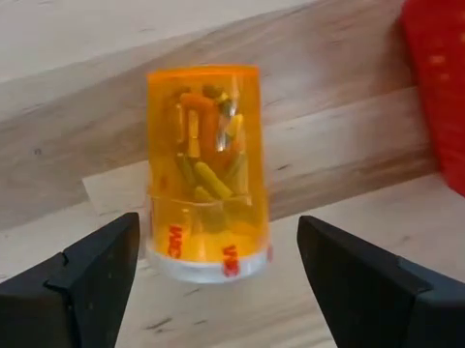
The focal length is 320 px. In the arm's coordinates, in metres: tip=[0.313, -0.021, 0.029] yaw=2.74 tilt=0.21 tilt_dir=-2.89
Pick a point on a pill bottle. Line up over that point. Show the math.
Pill bottle: pixel (207, 168)
Where the gripper would land: (223, 231)
Gap right in the picture: about -0.007 m
Gap up in the picture: about 0.024 m
Picture right, in the arm's axes = (cos(yaw), sin(yaw)) = (cos(2.74), sin(2.74)) = (-0.920, 0.391)
Picture up, in the arm's axes = (-sin(yaw), cos(yaw)) = (-0.391, -0.920)
Move = gap right * picture right + gap up * picture up = -0.007 * (-0.920, 0.391) + 0.024 * (-0.391, -0.920) = (-0.003, -0.025) m
New position = tip + move = (0.313, -0.021) + (-0.003, -0.025) = (0.310, -0.046) m
Length of the move = sqrt((-0.003)^2 + (-0.025)^2) = 0.025 m
Lined up before moving (within 0.02 m)? 0.025 >= 0.02, so no
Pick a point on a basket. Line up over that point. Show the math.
Basket: pixel (459, 97)
Where the gripper would land: (223, 231)
Gap right in the picture: about 0.087 m
Gap up in the picture: about 0.045 m
Picture right, in the arm's axes = (cos(yaw), sin(yaw)) = (cos(2.74), sin(2.74)) = (-0.920, 0.391)
Picture up, in the arm's axes = (-sin(yaw), cos(yaw)) = (-0.391, -0.920)
Move = gap right * picture right + gap up * picture up = 0.087 * (-0.920, 0.391) + 0.045 * (-0.391, -0.920) = (-0.098, -0.007) m
New position = tip + move = (0.313, -0.021) + (-0.098, -0.007) = (0.215, -0.028) m
Length of the move = sqrt((-0.098)^2 + (-0.007)^2) = 0.098 m
Lined up before moving (within 0.02 m)? 0.098 >= 0.02, so no
